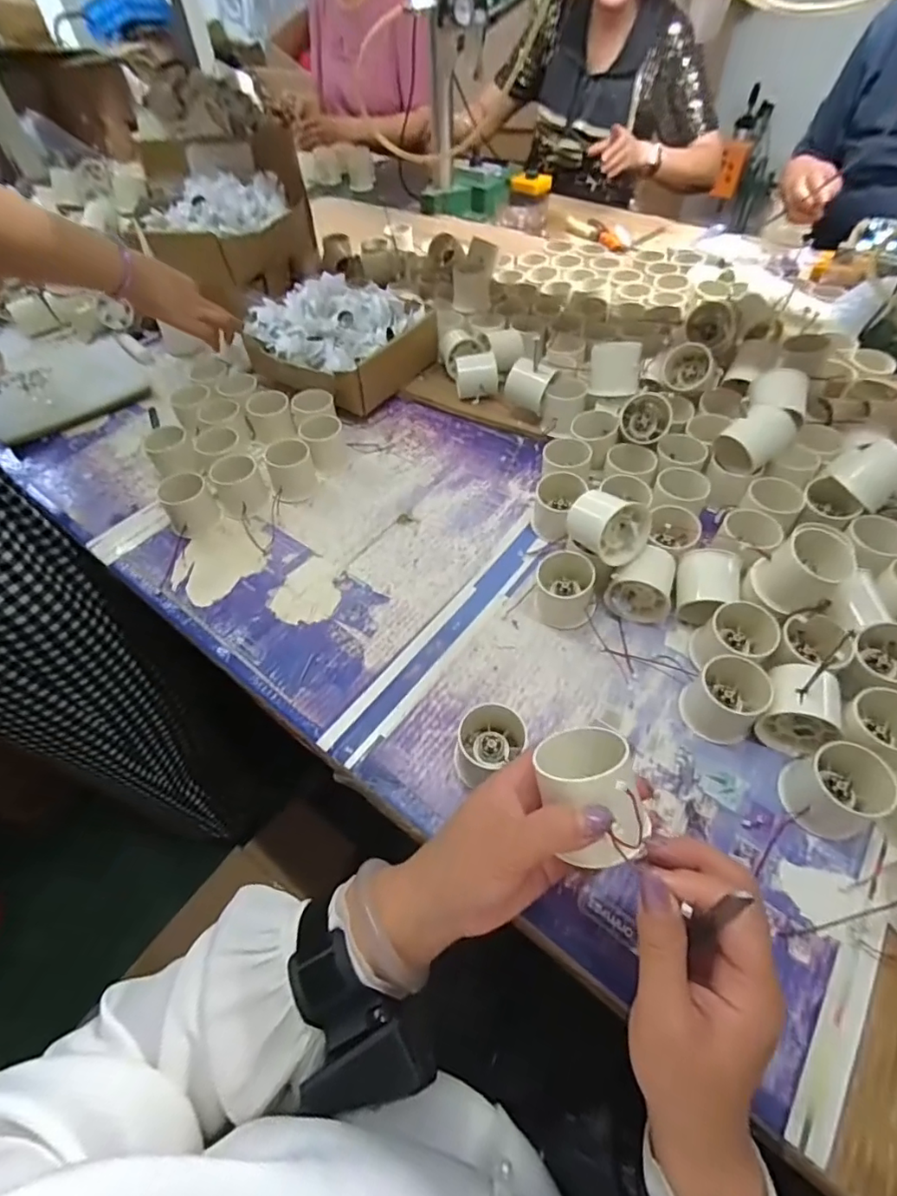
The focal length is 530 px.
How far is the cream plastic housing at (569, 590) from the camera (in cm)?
49.6
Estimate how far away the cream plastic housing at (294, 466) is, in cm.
60.8
